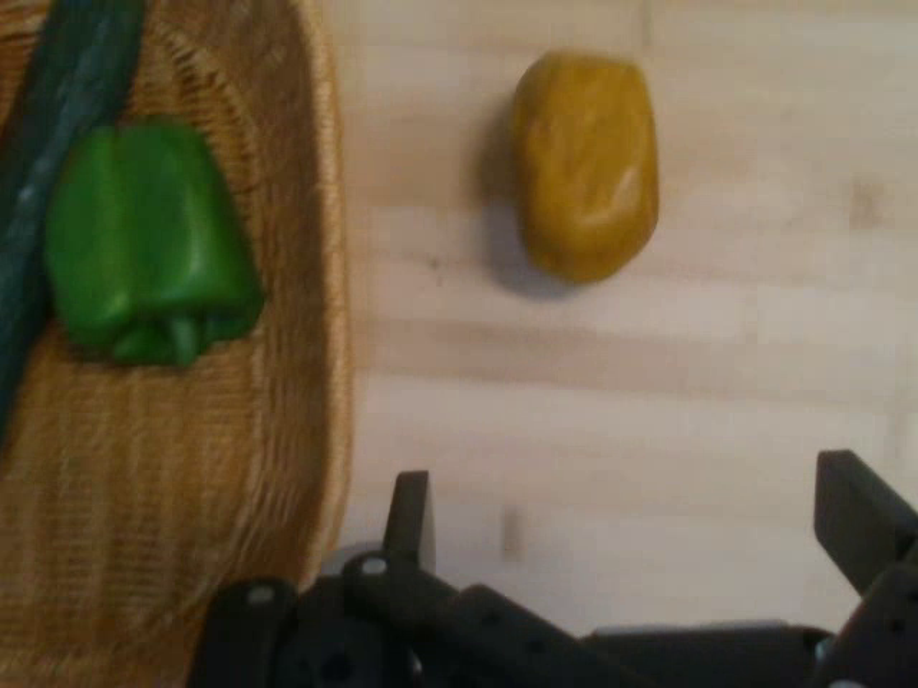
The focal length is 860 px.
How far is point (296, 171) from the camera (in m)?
0.336
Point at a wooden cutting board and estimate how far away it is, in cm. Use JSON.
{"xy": [646, 416], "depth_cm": 35.9}
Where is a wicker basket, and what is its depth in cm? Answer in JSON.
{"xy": [310, 287], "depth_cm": 31.9}
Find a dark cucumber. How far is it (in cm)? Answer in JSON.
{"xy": [58, 129], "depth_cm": 33.4}
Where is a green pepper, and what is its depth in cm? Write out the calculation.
Position in the image: (144, 244)
Endpoints: (105, 126), (178, 366)
Size in the image = sqrt((178 - 105)^2 + (366 - 126)^2) = 251 px
True size ≈ 9.1 cm
Distance = focal length * true size / size in the image = 860 * 9.1 / 251 = 31.2 cm
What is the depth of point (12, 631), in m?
0.343
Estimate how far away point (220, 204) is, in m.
0.314
